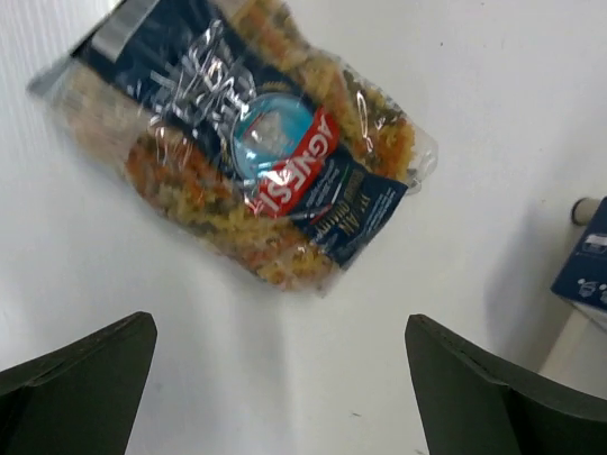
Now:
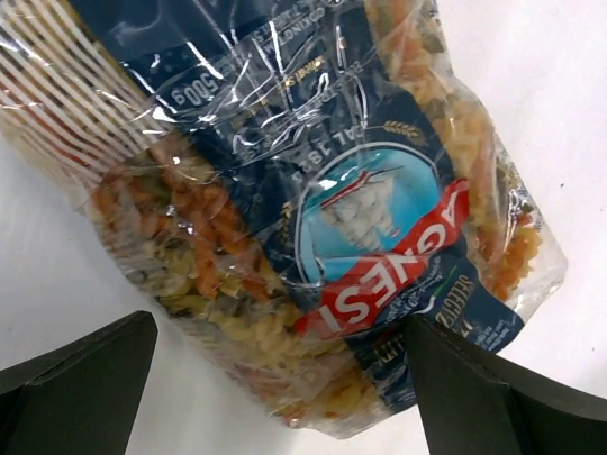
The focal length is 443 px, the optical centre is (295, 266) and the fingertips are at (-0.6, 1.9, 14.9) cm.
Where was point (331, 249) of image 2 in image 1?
[255, 159]
